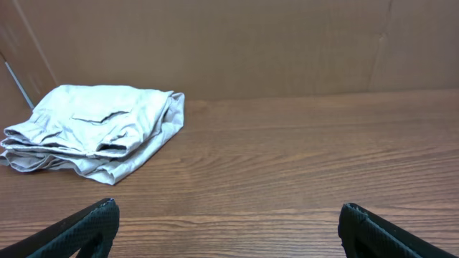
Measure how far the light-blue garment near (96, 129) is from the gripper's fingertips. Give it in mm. around 413 millimetres
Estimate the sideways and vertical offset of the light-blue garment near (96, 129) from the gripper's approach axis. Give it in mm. left by 246 millimetres, down by 115 millimetres
